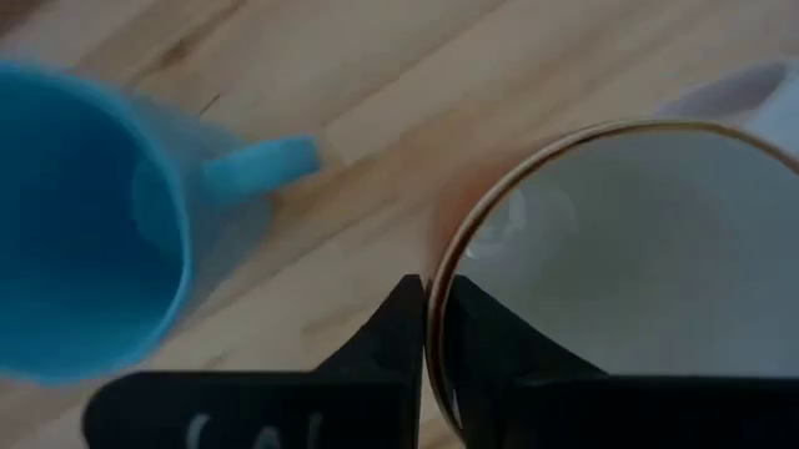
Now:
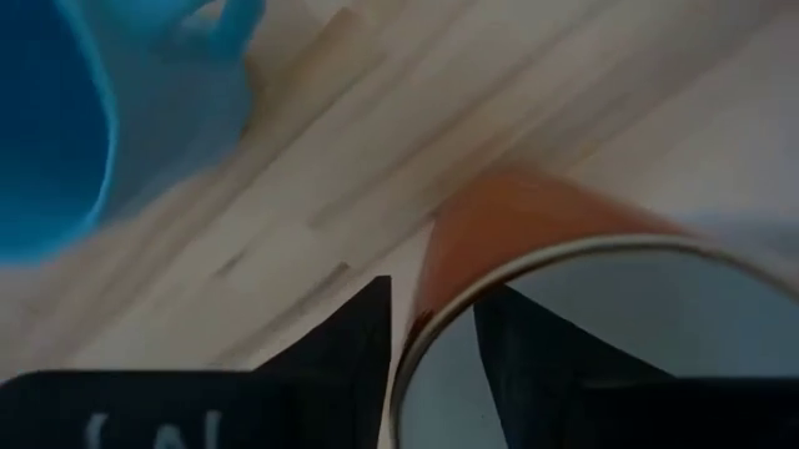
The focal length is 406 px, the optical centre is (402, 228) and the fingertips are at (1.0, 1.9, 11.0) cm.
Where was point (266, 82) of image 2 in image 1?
[283, 203]
